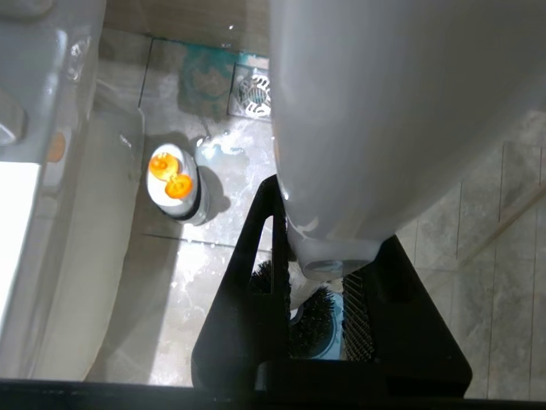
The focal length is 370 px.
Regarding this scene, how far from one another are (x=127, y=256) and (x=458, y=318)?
0.60m

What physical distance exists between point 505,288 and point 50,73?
771 millimetres

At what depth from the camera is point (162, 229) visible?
2.105 feet

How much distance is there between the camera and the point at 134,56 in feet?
2.23

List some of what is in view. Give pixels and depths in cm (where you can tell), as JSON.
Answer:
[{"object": "floor drain", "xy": [251, 94], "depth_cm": 69.2}, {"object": "bristles", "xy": [310, 324]}]

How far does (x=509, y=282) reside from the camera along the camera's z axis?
684 mm

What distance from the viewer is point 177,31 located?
26.00 inches

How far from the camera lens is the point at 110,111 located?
0.53 m

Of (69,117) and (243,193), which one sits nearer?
(69,117)

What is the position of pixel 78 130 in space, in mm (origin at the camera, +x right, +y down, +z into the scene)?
(-149, -57, 281)

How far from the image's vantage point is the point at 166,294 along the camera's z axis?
0.63 meters

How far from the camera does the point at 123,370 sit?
0.61 m

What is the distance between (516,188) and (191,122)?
63.3 centimetres

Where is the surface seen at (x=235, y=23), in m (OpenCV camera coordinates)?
(-0.064, -0.308, 0.618)

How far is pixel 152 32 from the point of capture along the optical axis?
0.67 meters

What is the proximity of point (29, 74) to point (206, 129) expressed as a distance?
0.44 metres

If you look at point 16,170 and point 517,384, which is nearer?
point 16,170
